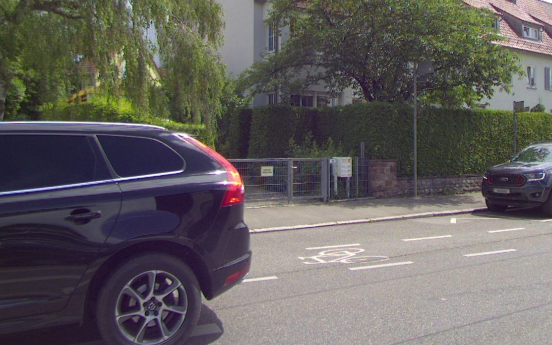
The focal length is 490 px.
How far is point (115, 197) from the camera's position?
351 cm

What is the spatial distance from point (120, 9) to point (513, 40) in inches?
1143

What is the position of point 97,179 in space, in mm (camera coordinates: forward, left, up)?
(3447, 1226, -45)

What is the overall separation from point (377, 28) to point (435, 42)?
1.67 meters

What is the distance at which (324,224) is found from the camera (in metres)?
9.88

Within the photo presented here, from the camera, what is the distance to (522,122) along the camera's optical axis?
17.3 metres

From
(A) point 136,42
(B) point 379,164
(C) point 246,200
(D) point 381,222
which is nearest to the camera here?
(C) point 246,200

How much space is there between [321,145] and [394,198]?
2384 millimetres

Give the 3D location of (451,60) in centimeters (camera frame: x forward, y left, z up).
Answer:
(1533, -568, 346)

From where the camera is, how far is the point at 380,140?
13.8 meters

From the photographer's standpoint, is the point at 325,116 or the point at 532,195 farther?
the point at 325,116

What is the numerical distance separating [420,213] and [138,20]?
748 cm

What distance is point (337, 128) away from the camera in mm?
14959

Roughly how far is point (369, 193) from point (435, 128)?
137 inches

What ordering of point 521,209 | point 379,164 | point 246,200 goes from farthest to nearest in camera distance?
point 379,164, point 521,209, point 246,200

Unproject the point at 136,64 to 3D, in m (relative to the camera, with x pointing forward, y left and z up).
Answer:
(9.22, 2.63, 1.96)

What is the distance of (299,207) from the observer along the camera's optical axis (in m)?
11.4

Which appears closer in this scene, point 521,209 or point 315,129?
point 521,209

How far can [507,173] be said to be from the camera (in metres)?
11.7

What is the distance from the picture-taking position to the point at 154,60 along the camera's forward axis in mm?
11520

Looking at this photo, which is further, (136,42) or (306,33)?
(306,33)

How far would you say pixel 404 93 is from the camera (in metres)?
16.8

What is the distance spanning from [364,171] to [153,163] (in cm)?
1077
